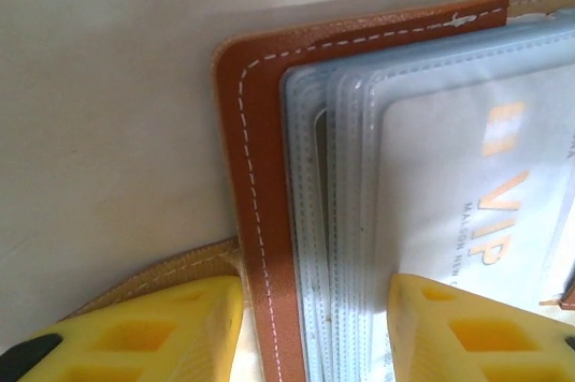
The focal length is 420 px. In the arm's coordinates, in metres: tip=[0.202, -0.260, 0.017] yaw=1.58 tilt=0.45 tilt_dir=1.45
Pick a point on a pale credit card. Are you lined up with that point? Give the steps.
Pale credit card: at (488, 200)
Spot straight below the gripper: (312, 292)
Error right in the image ~ 0.033 m
Error up in the image ~ 0.024 m
Image right, in the arm's axes = (cos(yaw), sin(yaw)) = (cos(1.58), sin(1.58)) = (-0.009, 1.000)
Image up, in the arm's axes = (-sin(yaw), cos(yaw)) = (-1.000, -0.009)
Move = error right * image right + error up * image up = 0.033 * (-0.009, 1.000) + 0.024 * (-1.000, -0.009) = (-0.024, 0.033) m
New position = tip + move = (0.202, -0.260) + (-0.024, 0.033) = (0.178, -0.227) m
Length of the move = sqrt((-0.024)**2 + 0.033**2) = 0.041 m
Lined up (within 0.02 m)? 0.041 >= 0.02, so no
